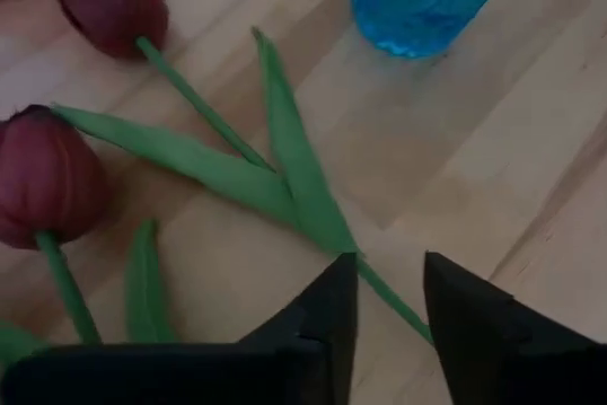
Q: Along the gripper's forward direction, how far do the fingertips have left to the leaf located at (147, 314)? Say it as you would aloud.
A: One centimetre
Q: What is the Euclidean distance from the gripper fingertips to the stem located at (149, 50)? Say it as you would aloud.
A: Thirteen centimetres
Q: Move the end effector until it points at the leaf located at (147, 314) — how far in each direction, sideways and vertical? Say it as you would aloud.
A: Left eight centimetres; down two centimetres
